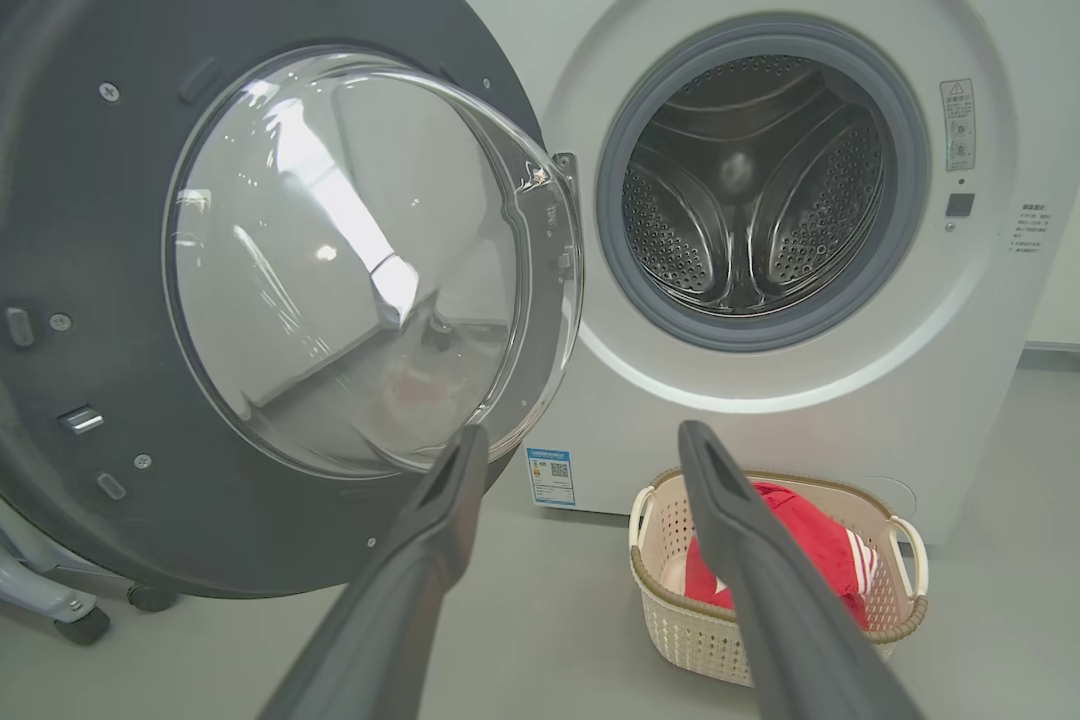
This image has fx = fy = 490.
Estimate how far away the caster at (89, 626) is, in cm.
48.0
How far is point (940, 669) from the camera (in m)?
0.552
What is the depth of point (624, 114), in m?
0.513
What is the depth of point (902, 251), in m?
0.501
